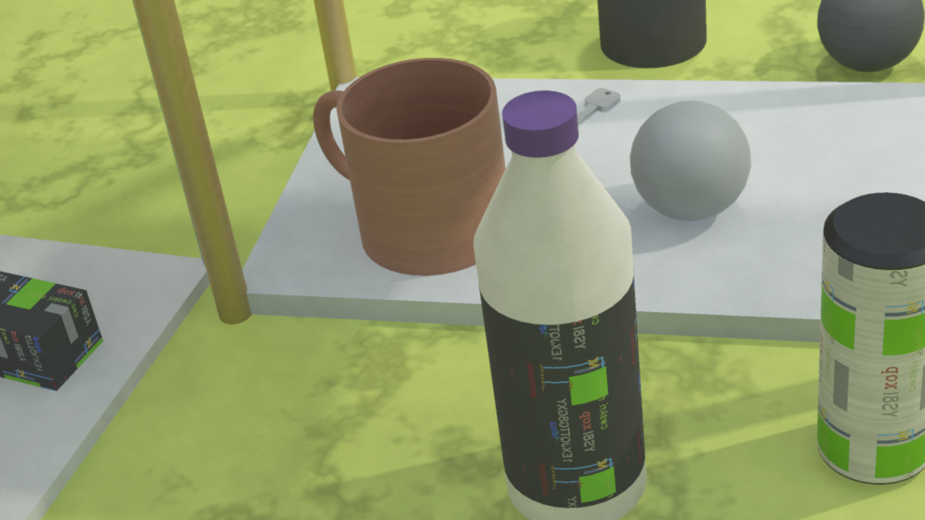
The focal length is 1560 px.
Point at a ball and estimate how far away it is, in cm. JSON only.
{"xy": [690, 160], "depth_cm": 83.2}
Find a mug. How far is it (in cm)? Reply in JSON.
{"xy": [422, 178], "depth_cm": 82.5}
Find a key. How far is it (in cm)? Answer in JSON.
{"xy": [598, 102], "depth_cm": 98.1}
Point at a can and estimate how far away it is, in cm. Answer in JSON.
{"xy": [873, 339], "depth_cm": 66.7}
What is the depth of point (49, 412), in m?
0.818
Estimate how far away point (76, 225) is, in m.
0.973
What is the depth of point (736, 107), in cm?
96.5
